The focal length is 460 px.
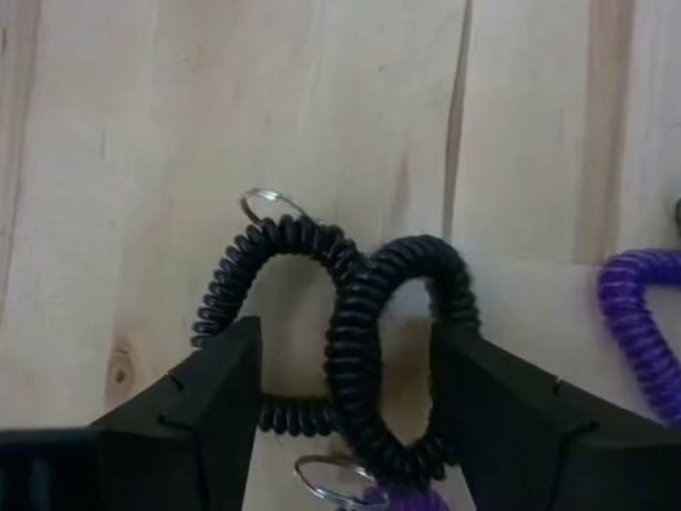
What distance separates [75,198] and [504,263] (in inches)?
4.91

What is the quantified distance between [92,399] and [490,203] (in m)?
0.126

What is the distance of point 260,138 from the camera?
0.131 m

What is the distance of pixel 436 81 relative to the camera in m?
0.132

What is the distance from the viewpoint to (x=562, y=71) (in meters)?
0.134

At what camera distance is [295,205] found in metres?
0.128

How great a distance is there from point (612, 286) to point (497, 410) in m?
0.063

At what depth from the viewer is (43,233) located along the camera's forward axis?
0.132 m

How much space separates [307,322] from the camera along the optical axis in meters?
0.125

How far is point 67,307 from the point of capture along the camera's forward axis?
130mm

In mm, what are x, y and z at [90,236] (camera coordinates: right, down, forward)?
(-74, -6, 131)

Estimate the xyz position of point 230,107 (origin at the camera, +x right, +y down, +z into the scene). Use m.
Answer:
(-0.032, -0.043, 0.132)

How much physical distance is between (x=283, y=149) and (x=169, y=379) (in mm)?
78

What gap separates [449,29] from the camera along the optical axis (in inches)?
5.32
